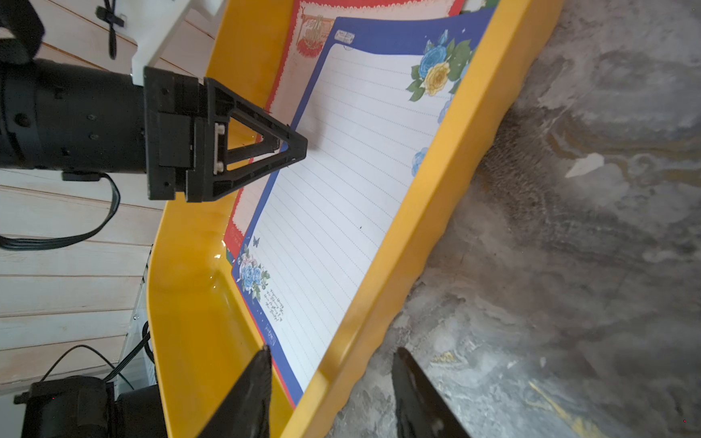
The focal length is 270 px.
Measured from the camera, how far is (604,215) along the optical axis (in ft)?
0.371

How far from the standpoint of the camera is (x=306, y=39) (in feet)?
0.792

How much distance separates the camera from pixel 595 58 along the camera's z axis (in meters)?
0.120

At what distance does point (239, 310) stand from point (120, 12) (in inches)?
9.20

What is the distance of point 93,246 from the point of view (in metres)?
0.460

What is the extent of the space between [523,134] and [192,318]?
0.302 m

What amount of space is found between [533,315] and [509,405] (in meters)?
0.039

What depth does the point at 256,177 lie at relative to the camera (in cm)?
18.2

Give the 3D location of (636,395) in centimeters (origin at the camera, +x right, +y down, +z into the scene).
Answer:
(10.0, 5.8, 10.3)

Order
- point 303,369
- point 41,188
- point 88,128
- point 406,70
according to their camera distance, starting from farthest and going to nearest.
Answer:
point 41,188 → point 303,369 → point 406,70 → point 88,128

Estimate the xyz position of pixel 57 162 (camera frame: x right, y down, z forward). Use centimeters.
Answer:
(-15.5, -2.8, 13.2)

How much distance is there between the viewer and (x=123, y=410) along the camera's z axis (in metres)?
0.269

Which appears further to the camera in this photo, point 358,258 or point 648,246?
point 358,258

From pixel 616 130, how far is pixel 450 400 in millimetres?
133

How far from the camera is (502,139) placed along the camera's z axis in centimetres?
13.9

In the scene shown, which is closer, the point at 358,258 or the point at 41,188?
the point at 358,258

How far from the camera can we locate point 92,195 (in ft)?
1.409

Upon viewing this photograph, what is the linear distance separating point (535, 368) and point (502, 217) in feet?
0.203

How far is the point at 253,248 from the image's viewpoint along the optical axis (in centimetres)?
26.4

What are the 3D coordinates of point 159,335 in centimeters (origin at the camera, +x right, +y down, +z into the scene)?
(-17.3, 9.8, 23.6)

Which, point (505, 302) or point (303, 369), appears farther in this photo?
point (303, 369)

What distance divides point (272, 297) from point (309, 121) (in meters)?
0.146

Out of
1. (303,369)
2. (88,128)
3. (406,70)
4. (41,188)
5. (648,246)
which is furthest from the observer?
(41,188)
